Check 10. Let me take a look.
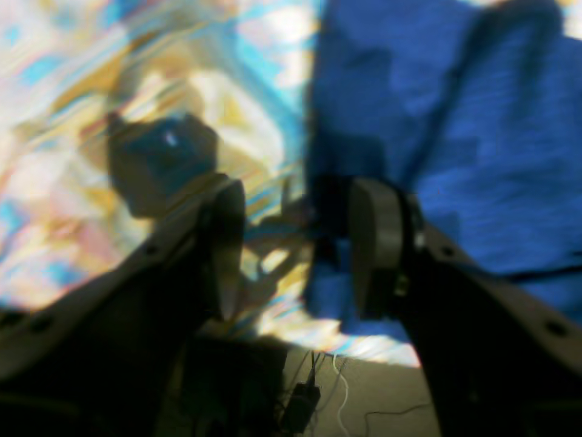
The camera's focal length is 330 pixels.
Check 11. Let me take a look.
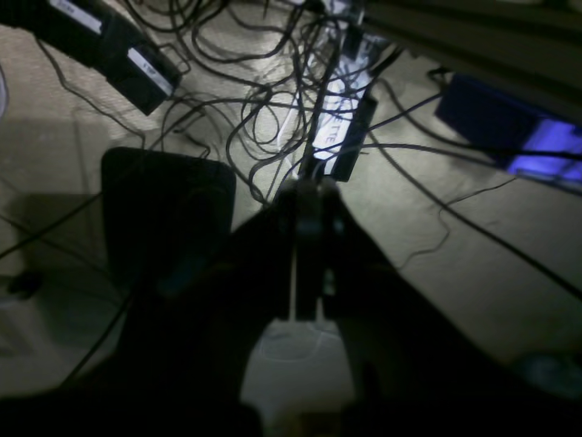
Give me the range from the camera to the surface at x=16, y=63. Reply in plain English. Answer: About 57.0 centimeters from the camera.
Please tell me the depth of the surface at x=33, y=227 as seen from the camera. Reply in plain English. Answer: 75.4 centimeters or so.
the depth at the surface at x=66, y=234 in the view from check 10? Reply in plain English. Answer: It's roughly 15.6 centimeters from the lens.
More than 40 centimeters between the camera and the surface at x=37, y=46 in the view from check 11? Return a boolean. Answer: true
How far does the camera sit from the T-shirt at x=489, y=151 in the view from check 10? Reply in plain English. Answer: Its depth is about 14.8 centimeters.
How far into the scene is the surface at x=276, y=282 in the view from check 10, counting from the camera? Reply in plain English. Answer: Depth: 16.5 centimeters.
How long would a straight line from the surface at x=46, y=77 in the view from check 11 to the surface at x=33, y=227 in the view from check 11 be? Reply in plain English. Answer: I get 34.6 centimeters.
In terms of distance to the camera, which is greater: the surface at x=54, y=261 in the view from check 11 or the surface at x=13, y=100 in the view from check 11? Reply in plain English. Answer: The surface at x=54, y=261 in the view from check 11 is farther.
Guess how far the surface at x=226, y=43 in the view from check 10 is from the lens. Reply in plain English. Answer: About 13.2 centimeters.
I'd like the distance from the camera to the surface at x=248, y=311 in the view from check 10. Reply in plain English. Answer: Depth: 17.0 centimeters.
